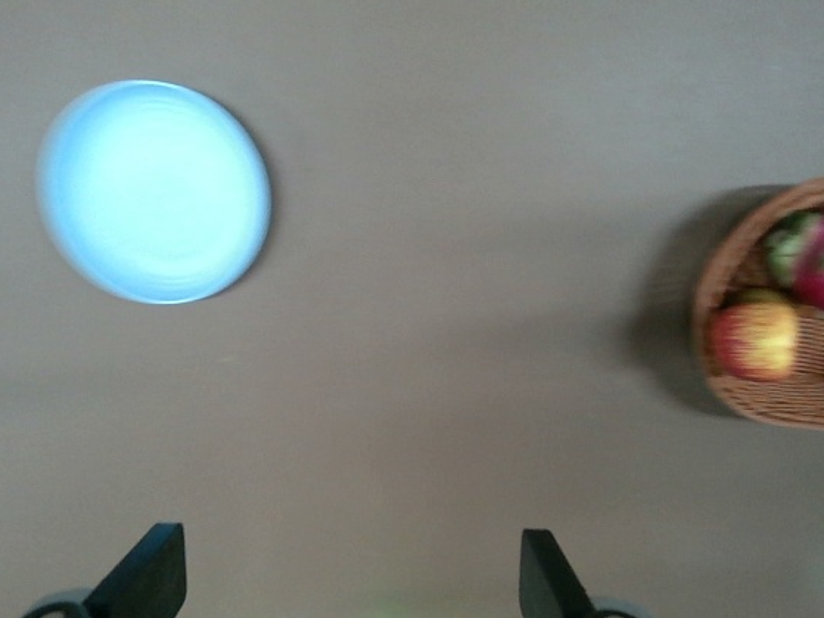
The blue plate near (152, 192) and the apple near (753, 338) are 56cm apart.
The physical width of the blue plate comes out to 22cm.
The apple lies at roughly 48cm from the camera.
